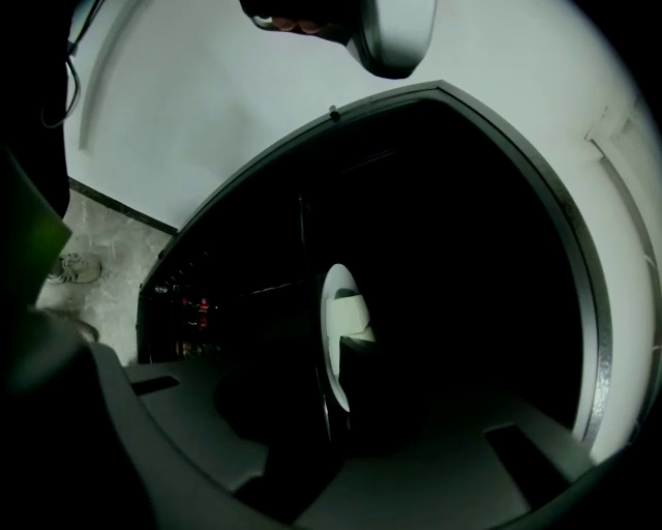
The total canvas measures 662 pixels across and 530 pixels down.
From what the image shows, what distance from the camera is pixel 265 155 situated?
124 mm

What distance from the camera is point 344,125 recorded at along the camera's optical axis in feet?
0.32

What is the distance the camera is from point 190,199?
479mm

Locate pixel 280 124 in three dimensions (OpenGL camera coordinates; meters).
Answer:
(-0.136, 0.377, -0.334)

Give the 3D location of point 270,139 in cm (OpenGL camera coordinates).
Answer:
(-17.4, 35.7, -36.7)

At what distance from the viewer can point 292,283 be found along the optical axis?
430 millimetres

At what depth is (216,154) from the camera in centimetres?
36.8

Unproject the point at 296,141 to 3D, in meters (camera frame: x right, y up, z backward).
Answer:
(-0.029, 0.103, -0.111)

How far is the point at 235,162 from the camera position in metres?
0.41

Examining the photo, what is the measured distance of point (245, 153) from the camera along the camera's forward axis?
391mm

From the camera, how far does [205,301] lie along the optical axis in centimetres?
46.4

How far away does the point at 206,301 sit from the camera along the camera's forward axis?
1.535 ft
